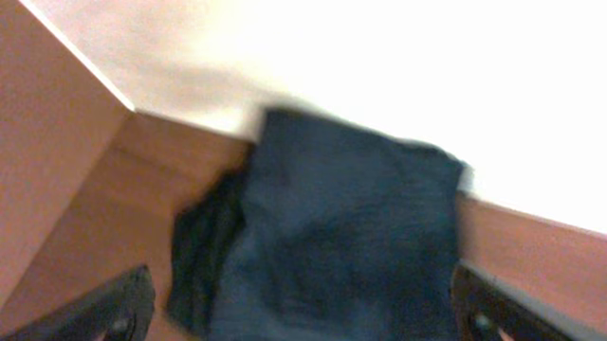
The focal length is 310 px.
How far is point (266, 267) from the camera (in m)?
0.322
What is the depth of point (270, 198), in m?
0.339
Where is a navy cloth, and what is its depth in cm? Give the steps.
Location: (338, 265)
Opposite edges: (244, 224), (455, 231)
Size in pixels = √((455 − 244)² + (231 − 224)²) = 211 px
True size ≈ 22.4 cm
Depth = focal length × true size / size in pixels = 310 × 22.4 / 211 = 32.9 cm
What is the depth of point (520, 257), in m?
0.365
